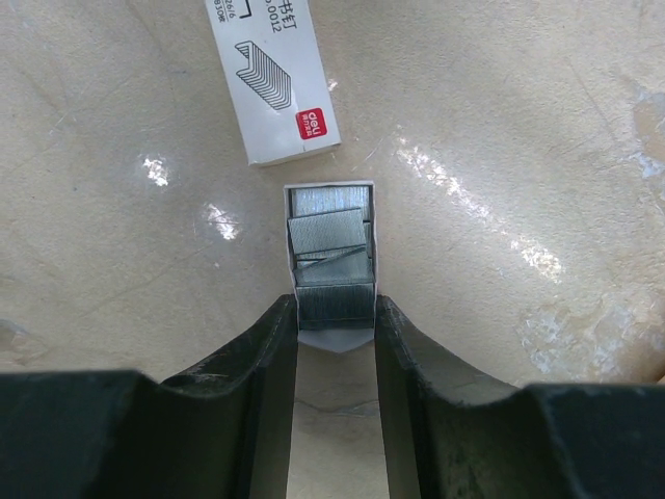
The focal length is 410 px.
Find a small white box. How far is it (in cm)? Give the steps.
Pixel: (264, 36)
Opposite edges: (228, 85), (320, 62)
Apparent size = sqrt((320 - 228)^2 + (85 - 62)^2) = 95 px
Physical size ≈ 2.9 cm
Distance from the camera = focal length * physical size / apparent size = 410 * 2.9 / 95 = 12.5 cm
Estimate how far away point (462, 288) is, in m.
0.15
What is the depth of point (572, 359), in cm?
15.4
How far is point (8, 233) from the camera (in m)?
0.15
